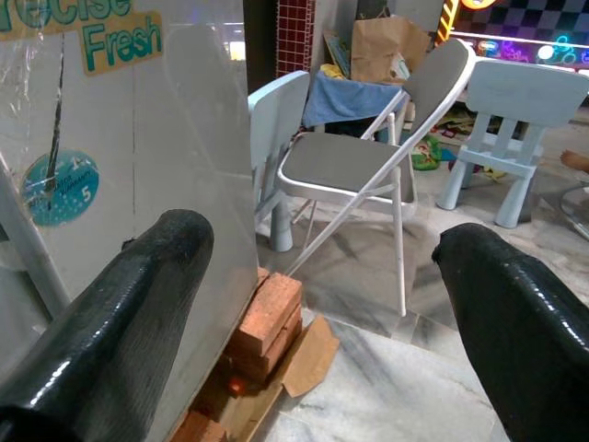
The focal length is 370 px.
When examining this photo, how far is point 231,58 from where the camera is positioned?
1.976ft

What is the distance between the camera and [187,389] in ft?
2.160

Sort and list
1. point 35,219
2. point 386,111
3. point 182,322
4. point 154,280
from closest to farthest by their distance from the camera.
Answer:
point 154,280 → point 182,322 → point 35,219 → point 386,111

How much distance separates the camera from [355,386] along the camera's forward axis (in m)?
0.907

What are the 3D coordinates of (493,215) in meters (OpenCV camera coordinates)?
(0.811, -0.007, 1.510)

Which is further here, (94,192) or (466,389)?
(466,389)

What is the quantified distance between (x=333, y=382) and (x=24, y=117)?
33.24 inches

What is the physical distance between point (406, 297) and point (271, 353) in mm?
495

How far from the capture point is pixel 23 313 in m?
0.382

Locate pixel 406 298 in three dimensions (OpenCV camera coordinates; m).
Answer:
(0.341, 0.247, 1.133)

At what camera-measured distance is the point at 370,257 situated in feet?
4.218

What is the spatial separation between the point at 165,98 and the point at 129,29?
0.090 meters

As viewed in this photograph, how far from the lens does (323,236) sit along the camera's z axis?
975 mm

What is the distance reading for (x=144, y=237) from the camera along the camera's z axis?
83 millimetres

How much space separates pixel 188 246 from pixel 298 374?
2.843 feet

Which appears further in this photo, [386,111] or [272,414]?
[386,111]

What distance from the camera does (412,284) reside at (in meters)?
1.184

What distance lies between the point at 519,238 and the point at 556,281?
1.558m

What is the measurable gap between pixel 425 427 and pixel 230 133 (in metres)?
0.761

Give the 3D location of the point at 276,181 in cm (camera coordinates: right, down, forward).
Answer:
(-4.6, -9.2, 96.6)

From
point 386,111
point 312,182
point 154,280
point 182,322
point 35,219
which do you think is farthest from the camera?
point 386,111

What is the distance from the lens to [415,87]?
1004 millimetres

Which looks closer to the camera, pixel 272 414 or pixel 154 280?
pixel 154 280
